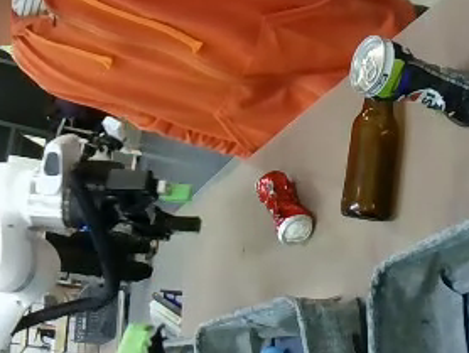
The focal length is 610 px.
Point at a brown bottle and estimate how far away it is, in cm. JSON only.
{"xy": [368, 198], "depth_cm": 66.3}
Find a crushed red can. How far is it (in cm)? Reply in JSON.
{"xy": [277, 195], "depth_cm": 85.9}
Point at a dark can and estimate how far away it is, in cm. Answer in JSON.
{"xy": [387, 71], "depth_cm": 51.7}
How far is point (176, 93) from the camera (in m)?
0.951
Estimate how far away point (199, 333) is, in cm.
79.7
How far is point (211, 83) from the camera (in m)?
0.945
